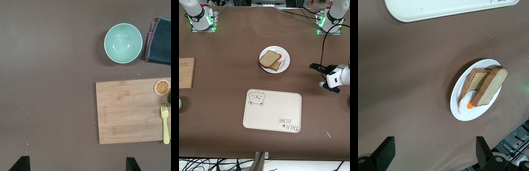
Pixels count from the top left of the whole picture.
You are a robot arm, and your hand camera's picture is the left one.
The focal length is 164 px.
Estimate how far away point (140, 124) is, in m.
0.605
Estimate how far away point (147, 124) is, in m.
0.604
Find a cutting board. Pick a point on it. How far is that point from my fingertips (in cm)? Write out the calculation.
Where the fingertips would meet: at (79, 161), depth ≈ 16.4 cm
Cutting board: at (140, 109), depth ≈ 59.1 cm
Ahead = object depth − fingertip depth = 59.1 − 16.4 = 42.7 cm
Right of the fingertips ≈ 19.1 cm
Down from the fingertips ≈ -3.1 cm
Straight-line distance = √(ahead² + right² + down²) = √(42.7² + 19.1² + (-3.1)²) = 46.9 cm
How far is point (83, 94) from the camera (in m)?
0.596
